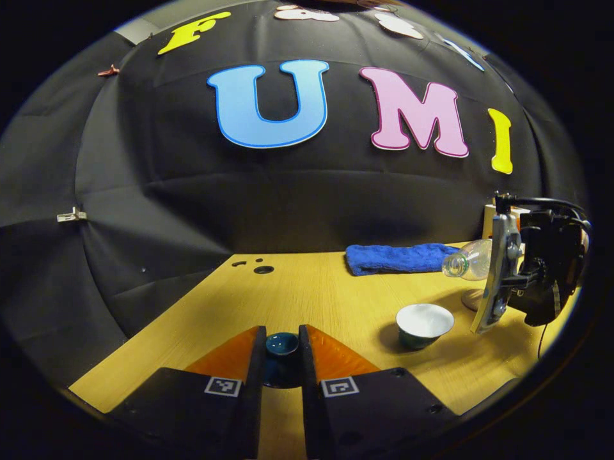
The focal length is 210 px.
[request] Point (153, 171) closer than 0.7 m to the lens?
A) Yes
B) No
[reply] A
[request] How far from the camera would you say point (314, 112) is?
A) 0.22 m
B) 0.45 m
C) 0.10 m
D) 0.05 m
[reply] B
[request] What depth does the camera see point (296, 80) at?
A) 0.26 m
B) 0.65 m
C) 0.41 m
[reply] C
